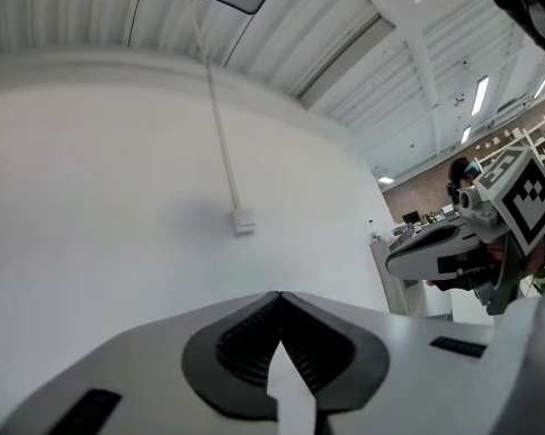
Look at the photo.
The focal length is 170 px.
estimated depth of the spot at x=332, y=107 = 1.71 m
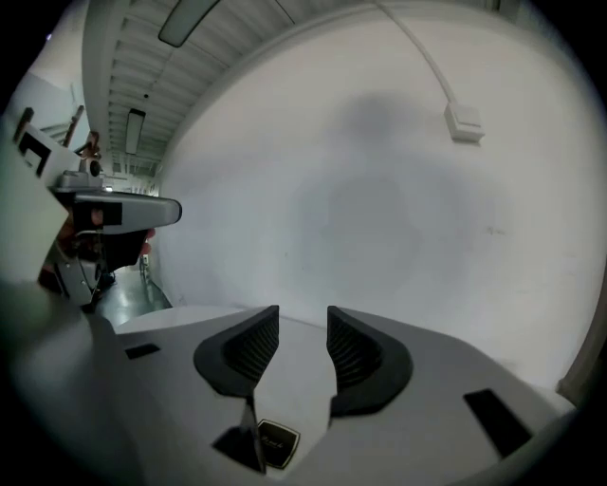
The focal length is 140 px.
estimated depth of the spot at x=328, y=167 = 0.43 m
